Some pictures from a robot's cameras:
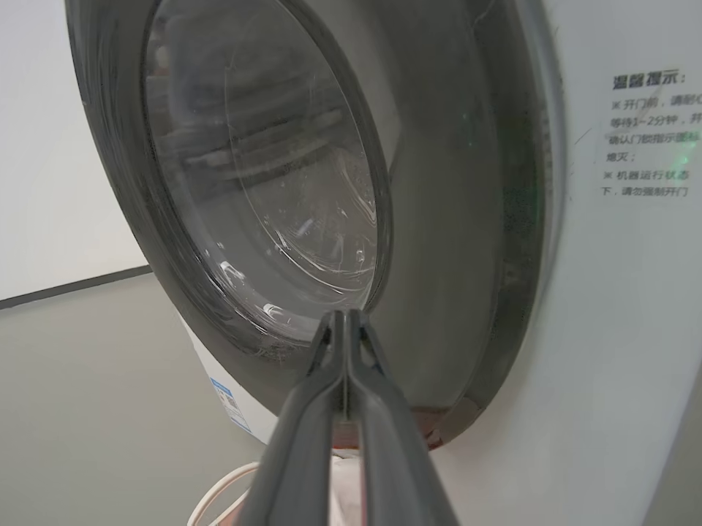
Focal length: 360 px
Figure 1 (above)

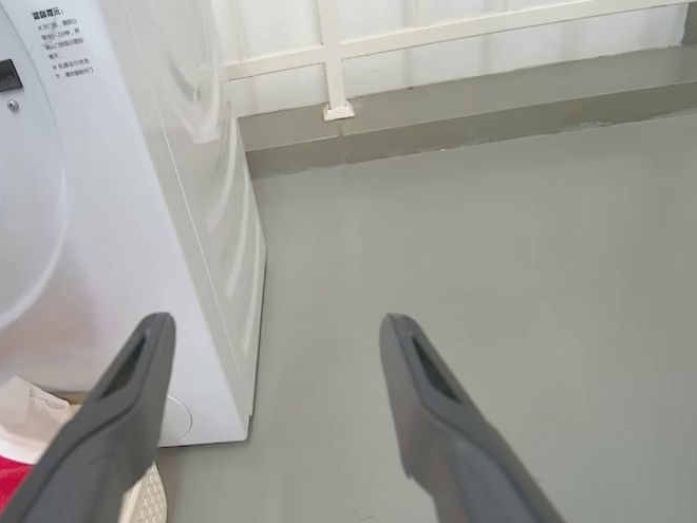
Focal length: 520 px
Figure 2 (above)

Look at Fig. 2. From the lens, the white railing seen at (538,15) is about 127 centimetres away.
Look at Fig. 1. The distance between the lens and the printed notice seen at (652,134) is 14 centimetres.
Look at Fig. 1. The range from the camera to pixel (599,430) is 21 centimetres.
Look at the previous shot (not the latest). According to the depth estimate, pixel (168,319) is 114 centimetres from the camera.
